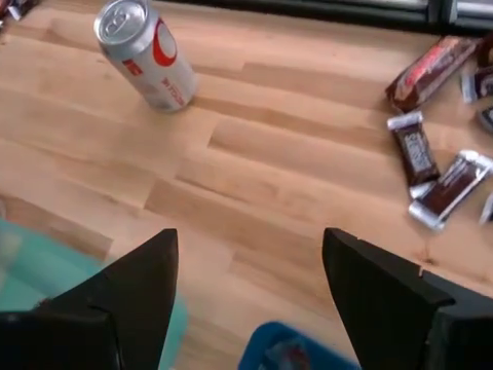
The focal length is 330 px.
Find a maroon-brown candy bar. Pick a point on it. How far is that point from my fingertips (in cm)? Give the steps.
Where the fingertips would meet: pixel (256, 241), depth ≈ 10.9 cm
Maroon-brown candy bar: pixel (415, 85), depth ≈ 31.3 cm
Ahead = object depth - fingertip depth = 31.3 - 10.9 = 20.4 cm
Right of the fingertips ≈ 17.0 cm
Down from the fingertips ≈ -11.2 cm
Straight-line distance = √(ahead² + right² + down²) = √(20.4² + 17.0² + (-11.2)²) = 28.8 cm
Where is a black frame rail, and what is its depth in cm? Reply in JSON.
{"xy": [433, 19], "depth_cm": 33.3}
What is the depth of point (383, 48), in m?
0.356
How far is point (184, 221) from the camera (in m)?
0.361
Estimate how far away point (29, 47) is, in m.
0.504
